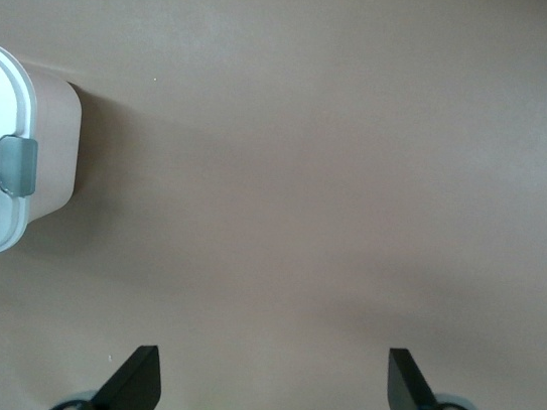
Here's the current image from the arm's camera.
Shift needed to aim at the lid at pixel (6,94), excluding any forward motion? Measure in metres. Format: JSON Positive means left and up. -> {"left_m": 0.299, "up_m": 0.159}
Quick check: fingertips to the lid at pixel (6,94), along the approach axis, how far? Measure in metres. Format: JSON -> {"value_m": 0.265}
